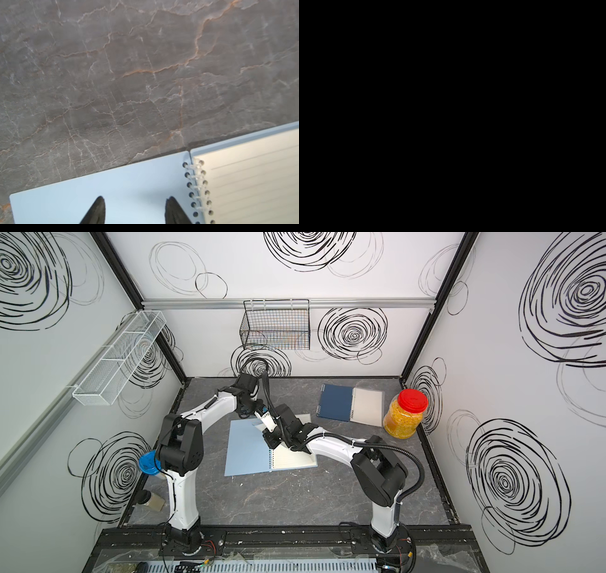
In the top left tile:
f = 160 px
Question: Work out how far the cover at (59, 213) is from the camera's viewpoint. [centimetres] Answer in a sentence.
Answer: The distance between the lens and the cover at (59, 213) is 15.5 cm.

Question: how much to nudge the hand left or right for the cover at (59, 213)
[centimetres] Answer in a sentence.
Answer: For the fingers to line up with the cover at (59, 213), the hand should shift 7.7 cm to the left.

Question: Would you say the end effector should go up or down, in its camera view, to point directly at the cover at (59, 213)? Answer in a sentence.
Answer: For the fingers to point right at the cover at (59, 213), the wrist-cam view says move down.

